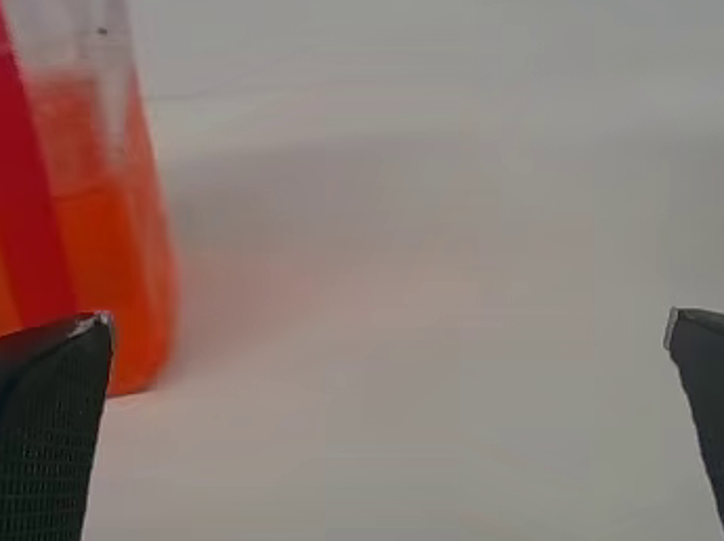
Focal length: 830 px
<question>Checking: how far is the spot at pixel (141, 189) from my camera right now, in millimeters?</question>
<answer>It's roughly 177 mm from the lens.</answer>
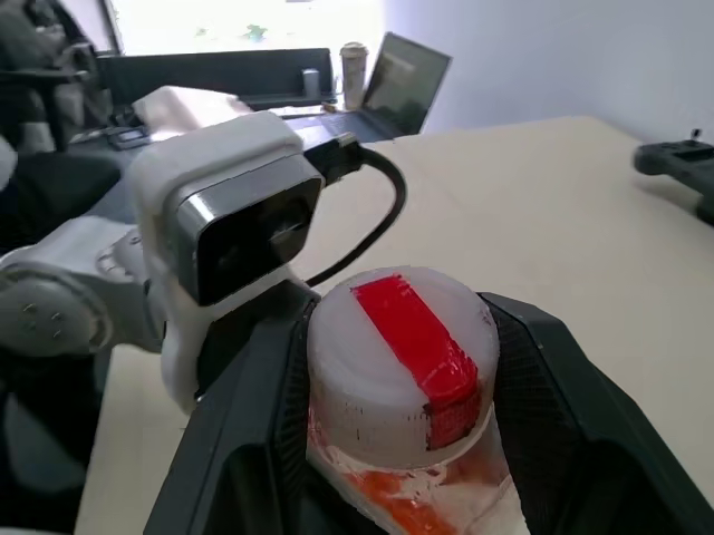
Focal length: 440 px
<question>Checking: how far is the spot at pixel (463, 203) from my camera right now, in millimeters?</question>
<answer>It's roughly 560 mm from the lens.</answer>
